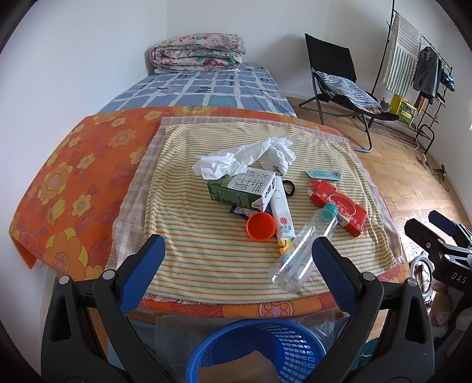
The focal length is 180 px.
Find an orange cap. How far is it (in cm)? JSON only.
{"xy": [261, 224], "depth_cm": 28.5}
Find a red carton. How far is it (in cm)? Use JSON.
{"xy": [351, 216], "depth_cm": 31.8}
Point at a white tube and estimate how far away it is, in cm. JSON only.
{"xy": [279, 205], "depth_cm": 32.0}
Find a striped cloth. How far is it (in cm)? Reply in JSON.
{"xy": [212, 262], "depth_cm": 26.1}
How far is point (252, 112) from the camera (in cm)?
62.8
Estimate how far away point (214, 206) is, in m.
0.33
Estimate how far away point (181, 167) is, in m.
0.39
